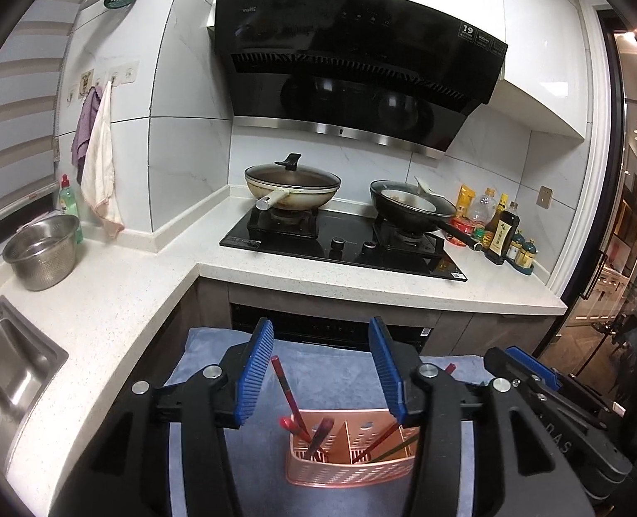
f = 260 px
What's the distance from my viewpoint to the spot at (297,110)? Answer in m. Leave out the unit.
0.848
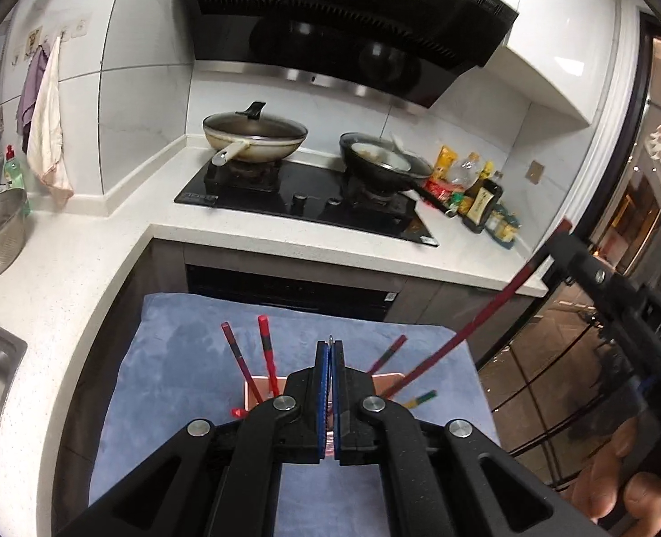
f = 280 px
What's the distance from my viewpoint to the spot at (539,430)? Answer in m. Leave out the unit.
1.223
